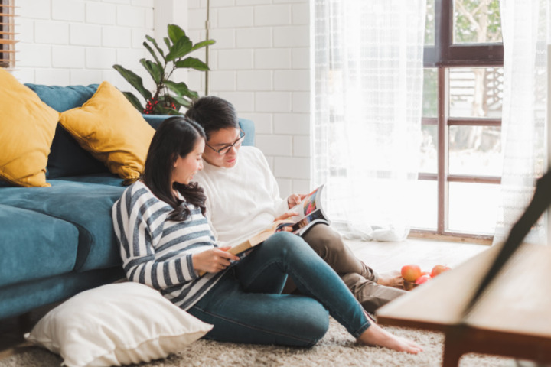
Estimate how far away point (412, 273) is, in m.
2.709
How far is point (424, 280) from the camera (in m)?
2.690
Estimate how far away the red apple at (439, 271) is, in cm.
275.4
